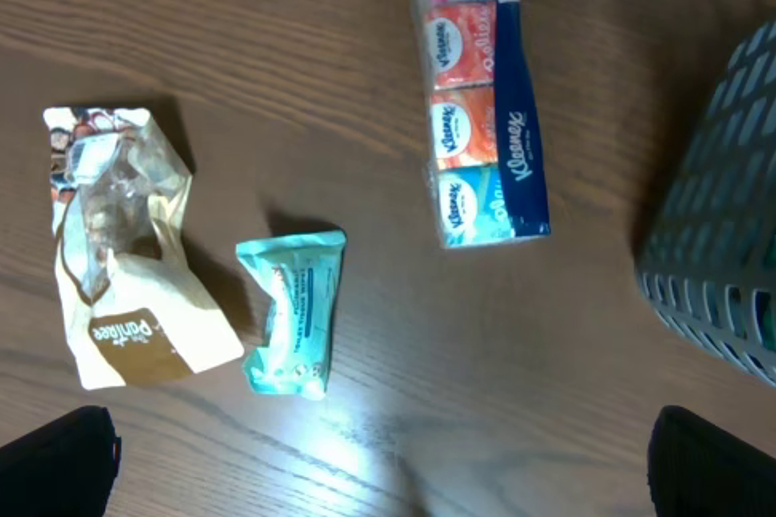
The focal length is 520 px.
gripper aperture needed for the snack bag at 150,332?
10.8 cm
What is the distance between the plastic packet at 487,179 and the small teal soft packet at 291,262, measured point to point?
14.7 cm
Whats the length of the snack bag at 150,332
22.6 cm
